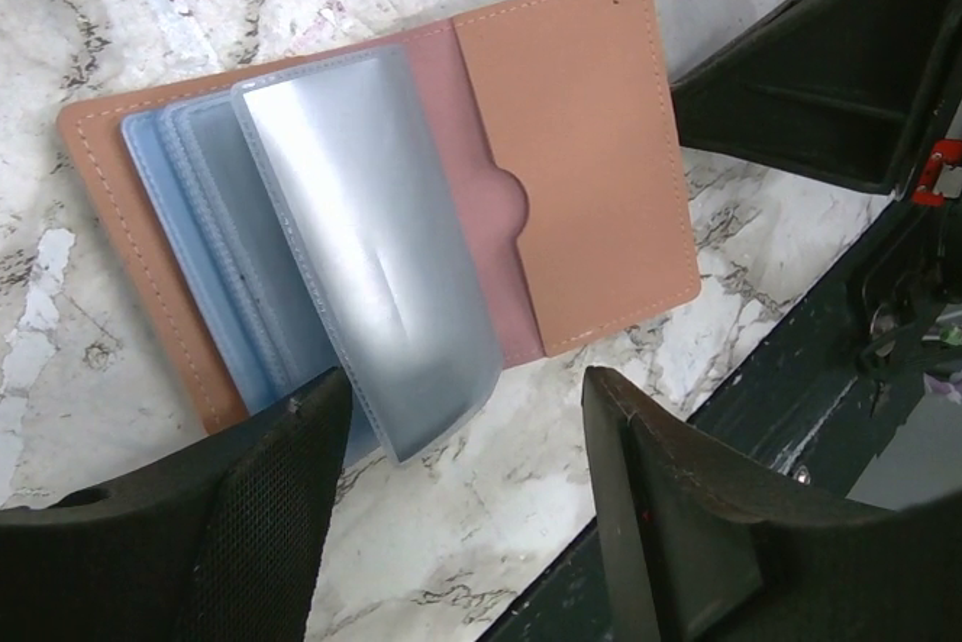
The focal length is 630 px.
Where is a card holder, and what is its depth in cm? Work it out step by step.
Pixel: (331, 113)
Edge pixels: (314, 63), (438, 438)
Span in pixels = √((438 - 314)² + (438 - 63)²) = 395 px
True span ≈ 9.5 cm
Distance = focal length · true span / span in pixels = 630 · 9.5 / 395 = 15.2 cm
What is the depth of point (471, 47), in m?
0.169
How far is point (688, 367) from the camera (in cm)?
26.3
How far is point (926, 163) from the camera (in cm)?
17.9
